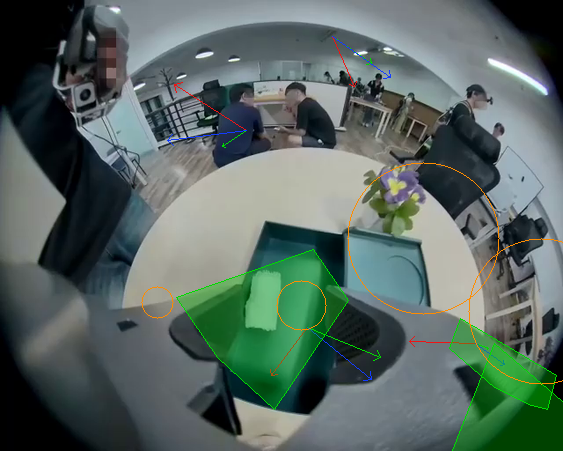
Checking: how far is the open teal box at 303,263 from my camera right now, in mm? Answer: 217
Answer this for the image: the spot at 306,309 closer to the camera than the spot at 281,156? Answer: yes
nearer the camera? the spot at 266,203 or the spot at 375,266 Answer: spot at 375,266
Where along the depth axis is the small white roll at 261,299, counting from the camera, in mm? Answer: 159
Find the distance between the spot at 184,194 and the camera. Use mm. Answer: 329
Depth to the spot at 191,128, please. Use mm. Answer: 2325
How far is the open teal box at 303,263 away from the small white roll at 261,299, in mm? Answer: 91
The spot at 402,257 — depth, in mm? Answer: 153
